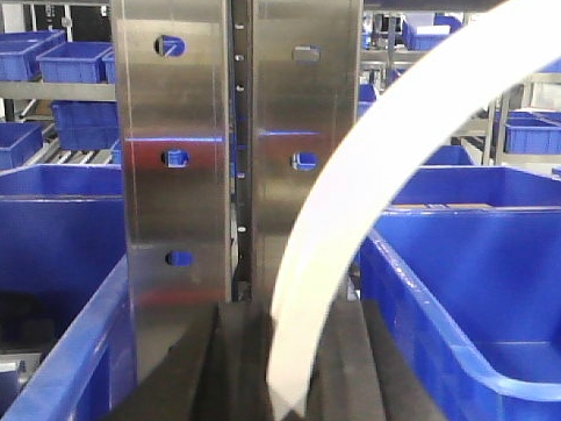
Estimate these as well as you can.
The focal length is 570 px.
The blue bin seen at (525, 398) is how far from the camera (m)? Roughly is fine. 0.27 m
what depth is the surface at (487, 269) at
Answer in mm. 685 mm
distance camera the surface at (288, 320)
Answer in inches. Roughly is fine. 4 in
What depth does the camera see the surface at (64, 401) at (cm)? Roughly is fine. 25 cm
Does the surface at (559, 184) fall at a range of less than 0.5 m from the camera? No
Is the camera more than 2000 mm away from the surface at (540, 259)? No
